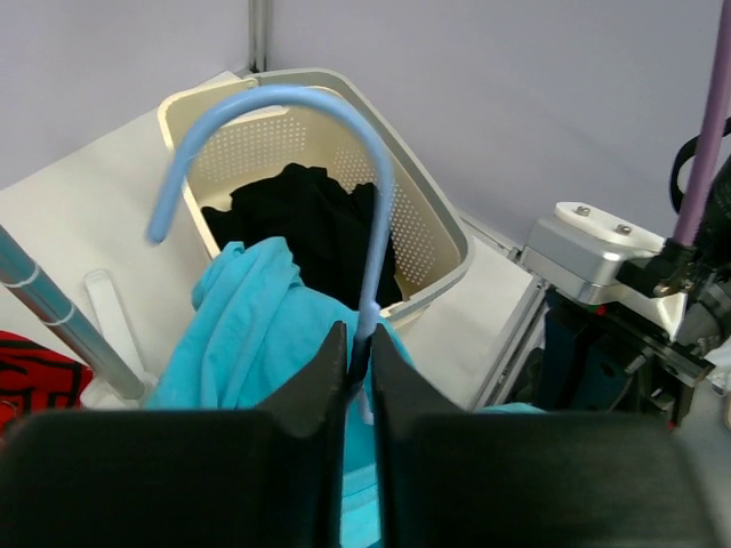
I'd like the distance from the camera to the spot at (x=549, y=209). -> ~75.1 centimetres
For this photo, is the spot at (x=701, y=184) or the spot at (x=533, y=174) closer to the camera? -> The spot at (x=701, y=184)
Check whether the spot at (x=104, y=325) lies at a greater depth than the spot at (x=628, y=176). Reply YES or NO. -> NO
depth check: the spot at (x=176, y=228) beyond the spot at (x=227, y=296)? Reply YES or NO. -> YES
